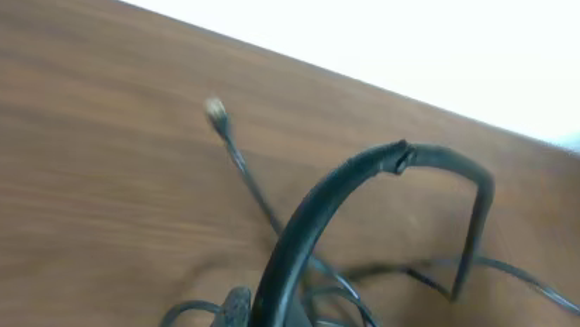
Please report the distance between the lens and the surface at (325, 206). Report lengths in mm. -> 93 mm
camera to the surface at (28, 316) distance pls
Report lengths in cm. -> 28.1 cm
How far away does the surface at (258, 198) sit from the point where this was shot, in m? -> 0.421 m
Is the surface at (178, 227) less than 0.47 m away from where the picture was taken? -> Yes
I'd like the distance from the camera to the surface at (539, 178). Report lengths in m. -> 0.752 m
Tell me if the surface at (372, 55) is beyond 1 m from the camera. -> No
